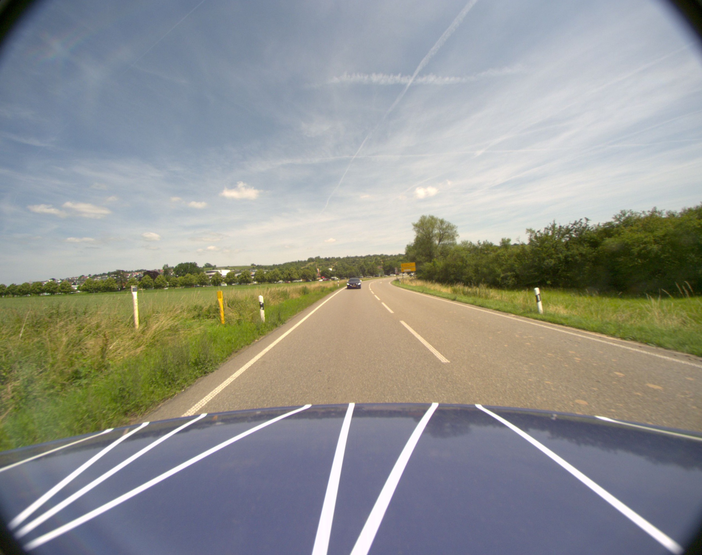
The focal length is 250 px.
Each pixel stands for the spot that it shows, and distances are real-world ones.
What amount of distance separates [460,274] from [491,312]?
1222 inches

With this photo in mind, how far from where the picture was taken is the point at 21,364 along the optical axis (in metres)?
4.44

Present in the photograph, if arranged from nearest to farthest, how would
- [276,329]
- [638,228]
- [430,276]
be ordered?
[276,329] → [638,228] → [430,276]

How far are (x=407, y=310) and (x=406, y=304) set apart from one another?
2.48 m

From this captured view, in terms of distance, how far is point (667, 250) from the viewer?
15153 mm

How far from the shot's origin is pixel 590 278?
2064 centimetres

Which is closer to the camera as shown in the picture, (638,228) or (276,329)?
(276,329)

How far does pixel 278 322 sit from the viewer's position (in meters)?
8.47

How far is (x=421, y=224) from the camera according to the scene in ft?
194

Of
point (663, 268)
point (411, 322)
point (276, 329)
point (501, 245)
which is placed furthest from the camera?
point (501, 245)

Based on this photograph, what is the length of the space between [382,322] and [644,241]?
1962 centimetres

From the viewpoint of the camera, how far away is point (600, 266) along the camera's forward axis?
20.5m

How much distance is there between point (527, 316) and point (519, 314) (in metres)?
0.35

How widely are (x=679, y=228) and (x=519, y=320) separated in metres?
16.7

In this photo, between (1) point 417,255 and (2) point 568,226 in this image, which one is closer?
(2) point 568,226

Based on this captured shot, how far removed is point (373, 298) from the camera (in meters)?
18.1

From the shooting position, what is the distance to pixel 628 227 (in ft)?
61.4

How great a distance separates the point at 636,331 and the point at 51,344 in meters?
13.8

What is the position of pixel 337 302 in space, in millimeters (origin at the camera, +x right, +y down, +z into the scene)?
(-934, 1459, 15944)

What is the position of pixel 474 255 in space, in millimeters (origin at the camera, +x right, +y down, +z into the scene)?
(18494, -3660, 37292)

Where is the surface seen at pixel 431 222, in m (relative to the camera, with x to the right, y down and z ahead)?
(18.54, -13.44, 57.59)

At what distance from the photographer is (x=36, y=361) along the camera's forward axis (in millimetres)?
4524

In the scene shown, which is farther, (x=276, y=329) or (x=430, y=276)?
(x=430, y=276)
